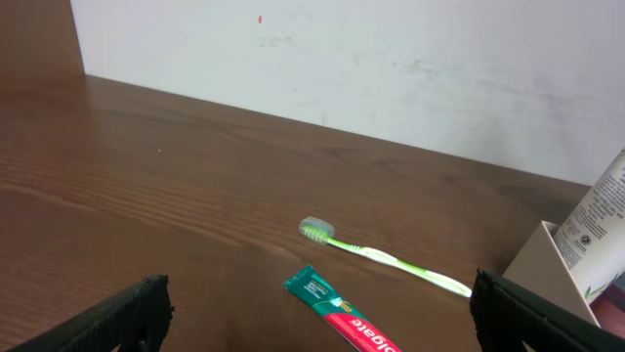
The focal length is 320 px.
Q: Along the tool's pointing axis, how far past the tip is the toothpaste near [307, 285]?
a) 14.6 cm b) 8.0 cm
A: a
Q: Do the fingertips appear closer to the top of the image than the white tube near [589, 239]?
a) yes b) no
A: b
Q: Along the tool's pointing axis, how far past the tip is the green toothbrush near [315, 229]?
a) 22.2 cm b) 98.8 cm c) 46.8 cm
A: a
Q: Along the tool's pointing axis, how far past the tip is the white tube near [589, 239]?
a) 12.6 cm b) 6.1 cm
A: a
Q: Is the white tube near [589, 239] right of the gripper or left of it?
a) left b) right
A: b
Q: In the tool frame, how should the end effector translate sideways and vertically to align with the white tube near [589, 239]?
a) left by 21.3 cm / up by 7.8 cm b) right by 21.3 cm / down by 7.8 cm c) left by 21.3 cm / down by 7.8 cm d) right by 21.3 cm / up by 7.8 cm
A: b
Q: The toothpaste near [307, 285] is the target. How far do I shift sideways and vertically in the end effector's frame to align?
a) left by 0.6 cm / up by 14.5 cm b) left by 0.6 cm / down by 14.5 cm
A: b
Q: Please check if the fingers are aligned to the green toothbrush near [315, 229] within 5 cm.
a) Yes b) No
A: b
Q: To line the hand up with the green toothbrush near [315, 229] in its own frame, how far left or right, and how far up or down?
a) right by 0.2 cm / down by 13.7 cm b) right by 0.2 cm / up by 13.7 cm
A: a
